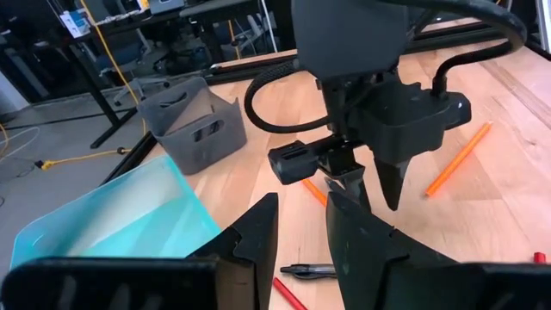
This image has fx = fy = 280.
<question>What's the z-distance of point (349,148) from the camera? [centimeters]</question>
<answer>24.7</answer>
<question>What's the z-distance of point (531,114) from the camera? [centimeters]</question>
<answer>37.4</answer>
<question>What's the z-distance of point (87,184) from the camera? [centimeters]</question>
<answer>223.3</answer>
